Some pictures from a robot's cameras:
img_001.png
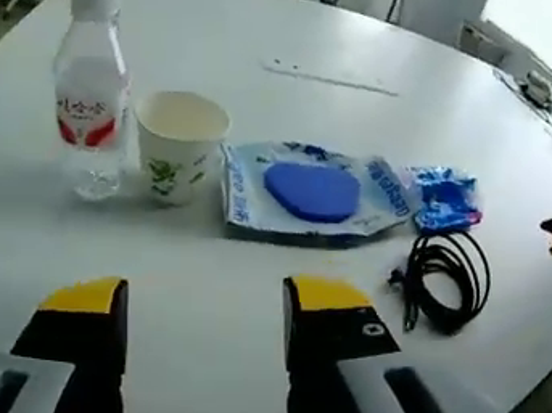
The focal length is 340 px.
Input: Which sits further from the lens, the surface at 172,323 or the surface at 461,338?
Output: The surface at 461,338
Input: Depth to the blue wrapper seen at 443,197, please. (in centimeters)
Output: 40.8 cm
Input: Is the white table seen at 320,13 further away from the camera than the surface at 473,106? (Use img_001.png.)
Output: Yes
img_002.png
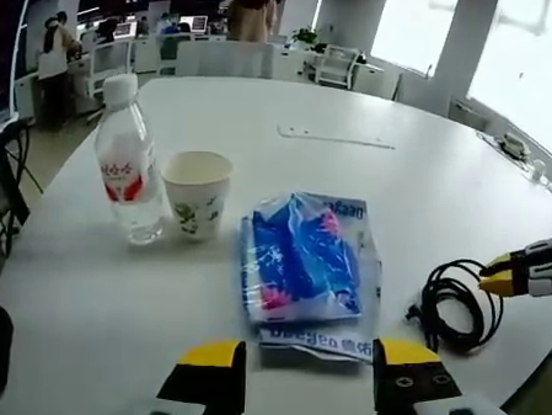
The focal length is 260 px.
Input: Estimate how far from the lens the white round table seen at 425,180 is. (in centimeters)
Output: 48.3 cm
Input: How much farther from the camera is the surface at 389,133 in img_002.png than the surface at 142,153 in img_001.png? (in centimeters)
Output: 43.4 cm
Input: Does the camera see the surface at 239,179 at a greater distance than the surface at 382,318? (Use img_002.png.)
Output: Yes
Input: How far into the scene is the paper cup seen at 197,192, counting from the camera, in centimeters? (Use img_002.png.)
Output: 23.2 cm
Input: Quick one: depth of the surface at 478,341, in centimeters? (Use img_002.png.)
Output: 18.9 cm
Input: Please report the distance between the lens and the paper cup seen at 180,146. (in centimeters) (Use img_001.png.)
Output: 23.3 cm
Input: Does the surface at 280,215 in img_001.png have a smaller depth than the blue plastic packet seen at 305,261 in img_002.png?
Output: No
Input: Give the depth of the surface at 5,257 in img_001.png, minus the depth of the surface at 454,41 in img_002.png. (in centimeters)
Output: -190.8 cm
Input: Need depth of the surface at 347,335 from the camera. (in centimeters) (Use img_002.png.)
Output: 20.2 cm
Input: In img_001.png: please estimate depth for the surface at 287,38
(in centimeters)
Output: 65.9 cm
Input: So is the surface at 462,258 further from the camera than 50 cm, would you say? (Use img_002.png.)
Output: No
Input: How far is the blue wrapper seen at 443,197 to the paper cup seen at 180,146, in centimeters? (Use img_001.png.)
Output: 33.9 cm
